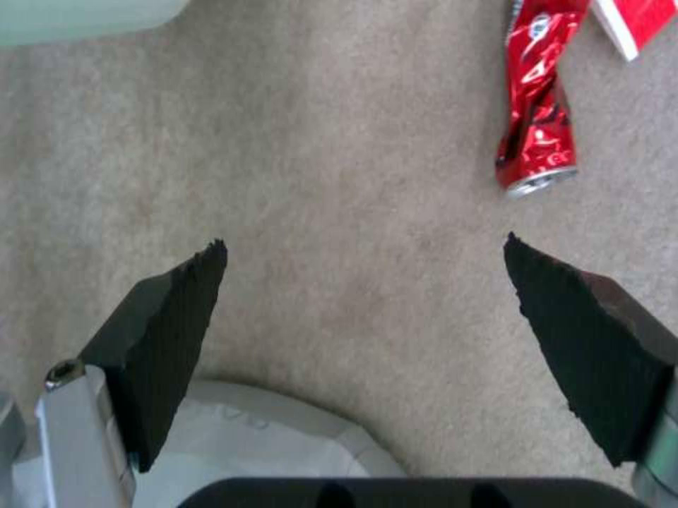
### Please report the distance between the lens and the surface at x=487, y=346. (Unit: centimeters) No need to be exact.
~34 cm.

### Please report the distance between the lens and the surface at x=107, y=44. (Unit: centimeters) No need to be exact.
~35 cm.

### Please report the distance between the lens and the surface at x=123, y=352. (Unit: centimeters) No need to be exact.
~7 cm.

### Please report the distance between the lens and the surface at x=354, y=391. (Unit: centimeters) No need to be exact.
~37 cm.

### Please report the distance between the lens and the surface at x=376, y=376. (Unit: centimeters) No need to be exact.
~36 cm.

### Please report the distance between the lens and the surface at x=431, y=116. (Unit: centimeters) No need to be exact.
~31 cm.

